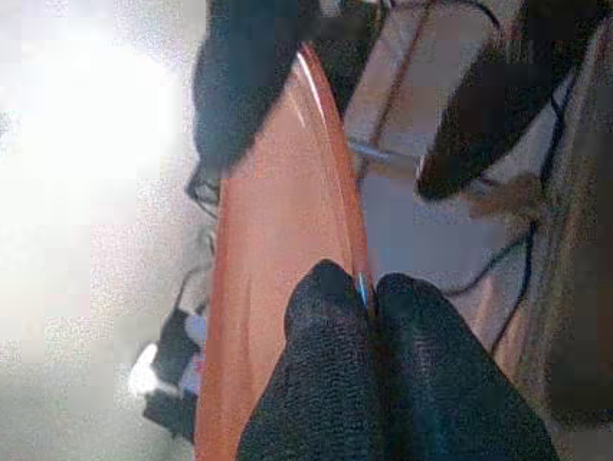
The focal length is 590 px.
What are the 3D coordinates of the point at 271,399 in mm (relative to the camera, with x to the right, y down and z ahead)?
(-4, 20, 68)

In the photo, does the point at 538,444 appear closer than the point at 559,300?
Yes

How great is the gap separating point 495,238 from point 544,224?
55 millimetres

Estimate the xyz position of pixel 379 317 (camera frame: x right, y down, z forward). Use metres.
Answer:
(0.011, 0.013, 0.087)

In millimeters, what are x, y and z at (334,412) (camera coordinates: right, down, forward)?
(3, 20, 62)

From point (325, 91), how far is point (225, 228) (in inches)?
5.50

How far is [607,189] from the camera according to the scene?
0.526 m

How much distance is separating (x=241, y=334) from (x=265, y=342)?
26mm

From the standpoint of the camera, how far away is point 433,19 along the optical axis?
2.417 feet

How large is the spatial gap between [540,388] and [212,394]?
289 mm

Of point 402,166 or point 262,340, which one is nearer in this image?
point 262,340

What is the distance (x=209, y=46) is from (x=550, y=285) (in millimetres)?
457

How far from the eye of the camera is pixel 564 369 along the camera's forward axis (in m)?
0.449

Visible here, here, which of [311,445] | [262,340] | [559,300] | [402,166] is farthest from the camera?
[402,166]

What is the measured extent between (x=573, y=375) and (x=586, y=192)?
177 mm

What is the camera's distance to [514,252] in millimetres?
596

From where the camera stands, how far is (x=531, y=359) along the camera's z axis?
0.480 metres

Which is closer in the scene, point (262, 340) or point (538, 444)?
point (538, 444)

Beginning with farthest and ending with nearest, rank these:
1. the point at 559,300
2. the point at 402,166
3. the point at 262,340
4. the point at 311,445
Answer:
the point at 402,166 → the point at 559,300 → the point at 262,340 → the point at 311,445

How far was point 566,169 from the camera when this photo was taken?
0.588m

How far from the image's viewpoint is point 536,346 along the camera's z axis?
1.576ft

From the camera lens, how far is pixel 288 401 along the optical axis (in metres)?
0.066

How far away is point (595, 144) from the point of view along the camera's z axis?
54.6 centimetres
